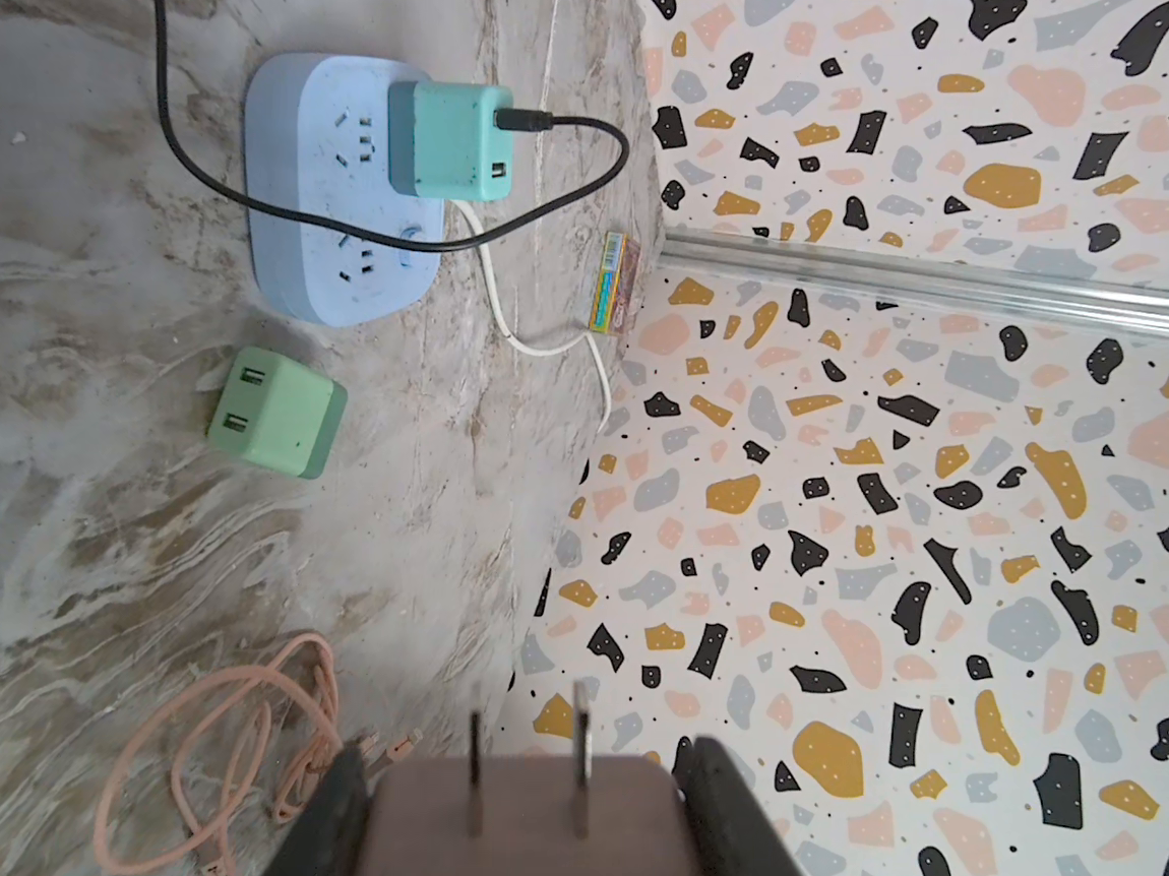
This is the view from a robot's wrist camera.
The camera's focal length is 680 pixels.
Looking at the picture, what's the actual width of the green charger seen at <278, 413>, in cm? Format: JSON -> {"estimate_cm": 4.8}
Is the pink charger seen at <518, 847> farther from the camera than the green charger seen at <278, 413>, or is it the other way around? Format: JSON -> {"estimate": "green charger"}
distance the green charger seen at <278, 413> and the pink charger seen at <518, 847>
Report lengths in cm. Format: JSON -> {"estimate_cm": 21.2}
